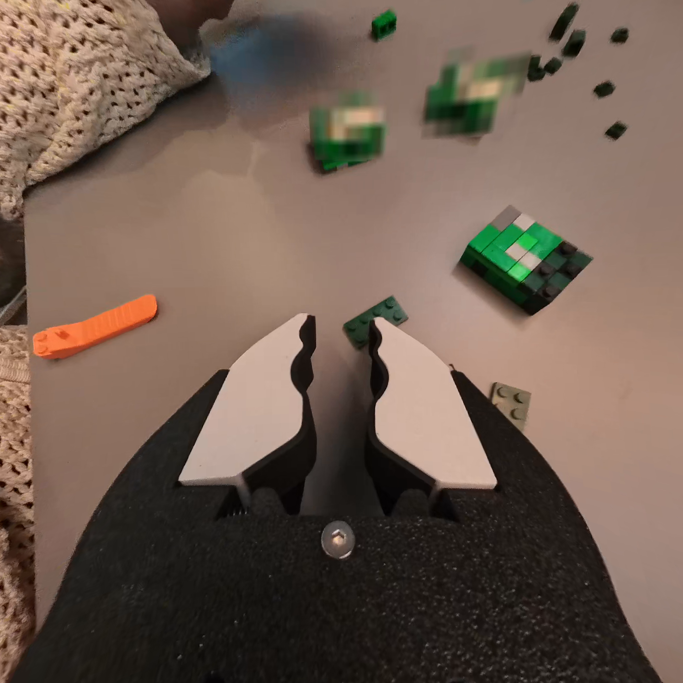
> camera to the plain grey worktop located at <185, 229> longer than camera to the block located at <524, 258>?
yes
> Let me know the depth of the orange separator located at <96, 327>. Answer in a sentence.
In camera coordinates, the orange separator located at <96, 327> has a depth of 17.2 centimetres.
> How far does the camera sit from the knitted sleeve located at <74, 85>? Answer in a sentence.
In this image, the depth of the knitted sleeve located at <74, 85> is roughly 17.8 centimetres.
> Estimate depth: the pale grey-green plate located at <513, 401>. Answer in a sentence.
The pale grey-green plate located at <513, 401> sits 13.9 centimetres from the camera.
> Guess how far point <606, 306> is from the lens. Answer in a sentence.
Point <606, 306> has a depth from the camera of 14.7 centimetres.
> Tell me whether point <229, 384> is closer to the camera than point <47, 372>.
yes
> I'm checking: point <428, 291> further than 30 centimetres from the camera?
no
